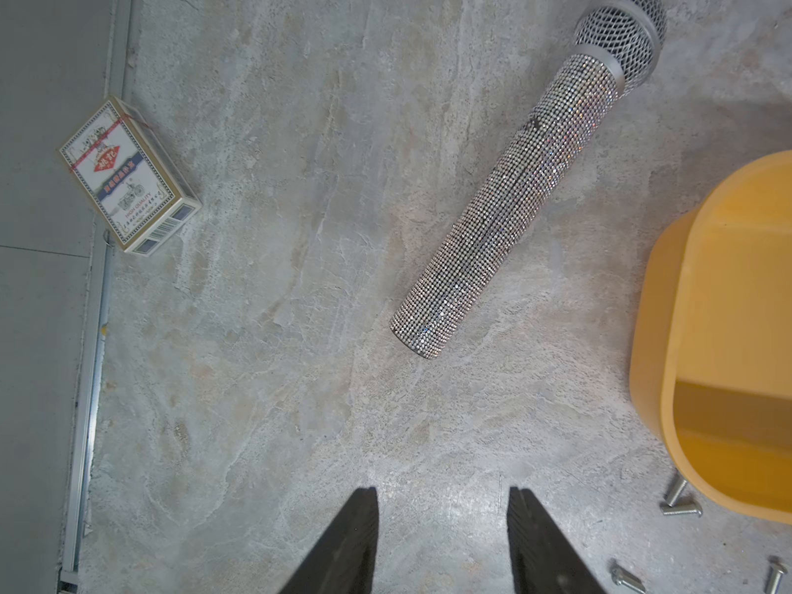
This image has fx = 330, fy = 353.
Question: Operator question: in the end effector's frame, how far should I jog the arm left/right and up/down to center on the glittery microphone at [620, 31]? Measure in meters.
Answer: Right: 0.092 m / up: 0.131 m

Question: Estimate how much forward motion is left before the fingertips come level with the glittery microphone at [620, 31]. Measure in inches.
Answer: 6.0 in

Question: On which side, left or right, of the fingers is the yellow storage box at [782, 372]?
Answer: Right

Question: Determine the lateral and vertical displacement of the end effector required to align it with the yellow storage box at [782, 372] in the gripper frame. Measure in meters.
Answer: Right: 0.214 m / down: 0.040 m

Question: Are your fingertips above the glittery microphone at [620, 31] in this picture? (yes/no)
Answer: No

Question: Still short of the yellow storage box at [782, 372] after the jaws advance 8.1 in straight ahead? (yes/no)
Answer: No

